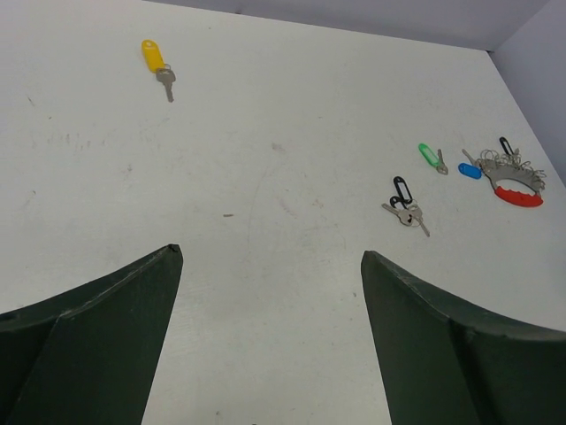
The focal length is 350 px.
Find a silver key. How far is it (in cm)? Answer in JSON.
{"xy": [164, 74], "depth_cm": 46.7}
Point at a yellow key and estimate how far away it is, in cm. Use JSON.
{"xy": [150, 49], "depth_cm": 46.2}
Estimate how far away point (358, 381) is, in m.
0.39
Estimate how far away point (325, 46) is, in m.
0.61
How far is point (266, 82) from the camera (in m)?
0.53
